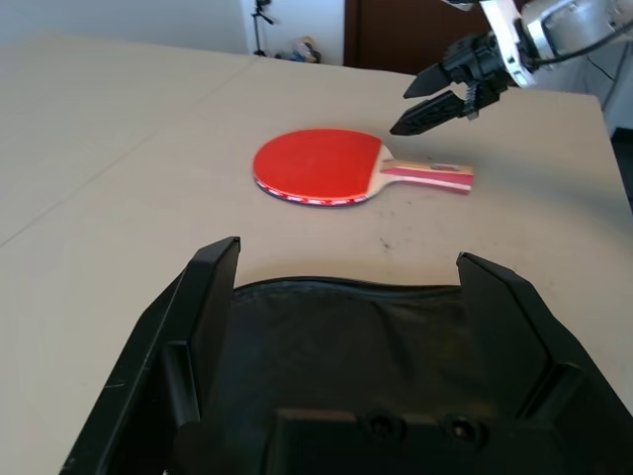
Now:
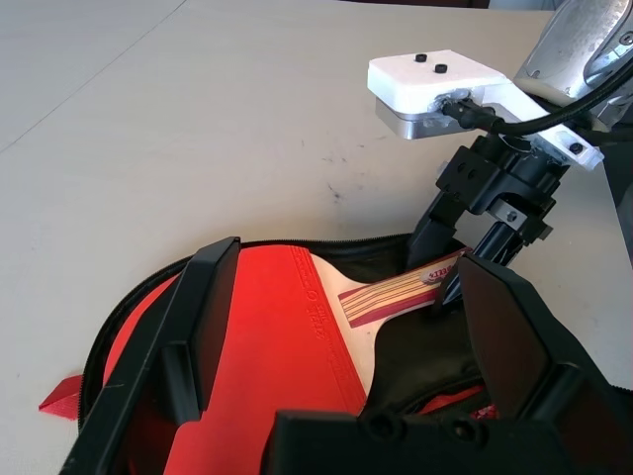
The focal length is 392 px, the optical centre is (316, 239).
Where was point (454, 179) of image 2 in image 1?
moved
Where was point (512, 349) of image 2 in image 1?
on the gripper
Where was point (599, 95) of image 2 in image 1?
moved
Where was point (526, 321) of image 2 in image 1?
on the gripper
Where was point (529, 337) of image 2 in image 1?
on the gripper
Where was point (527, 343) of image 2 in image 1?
on the gripper
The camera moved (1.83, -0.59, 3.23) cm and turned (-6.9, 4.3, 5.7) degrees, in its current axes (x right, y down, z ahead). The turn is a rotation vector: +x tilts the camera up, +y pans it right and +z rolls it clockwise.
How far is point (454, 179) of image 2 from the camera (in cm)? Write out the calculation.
Same point in image 1: it moved, so can't triangulate
Depth by eye ~ 23.9 cm
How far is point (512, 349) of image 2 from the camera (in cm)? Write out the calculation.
Same point in image 1: it moves with the camera, so can't triangulate
Depth by eye ~ 9.2 cm
